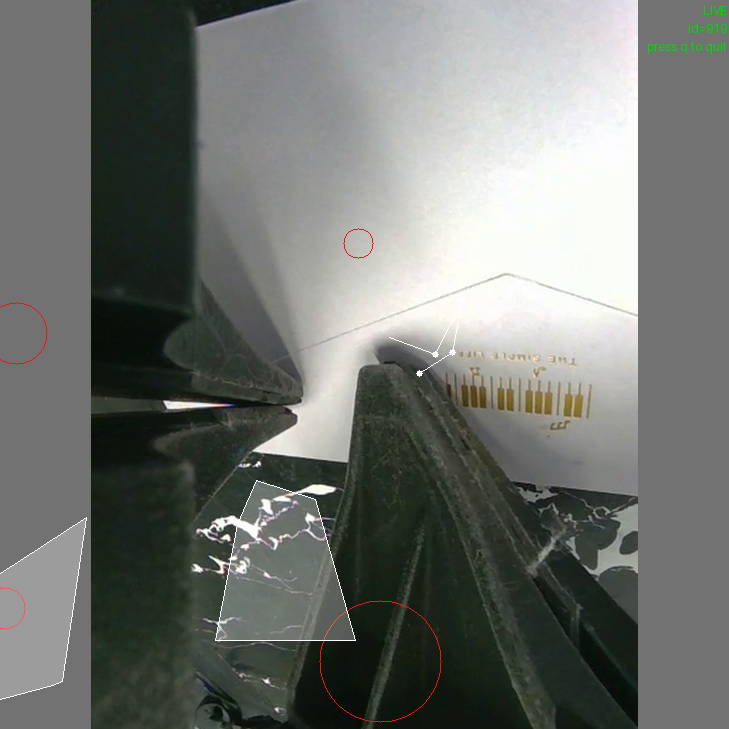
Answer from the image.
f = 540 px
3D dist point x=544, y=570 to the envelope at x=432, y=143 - 0.080 m
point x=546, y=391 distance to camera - 0.122 m
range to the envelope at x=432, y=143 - 0.101 m
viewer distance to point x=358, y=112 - 0.102 m
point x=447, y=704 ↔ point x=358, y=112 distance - 0.113 m
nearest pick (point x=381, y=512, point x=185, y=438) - point x=185, y=438
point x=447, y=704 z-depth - 0.098 m
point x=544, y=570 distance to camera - 0.095 m
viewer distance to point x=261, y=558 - 0.213 m
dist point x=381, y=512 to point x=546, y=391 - 0.046 m
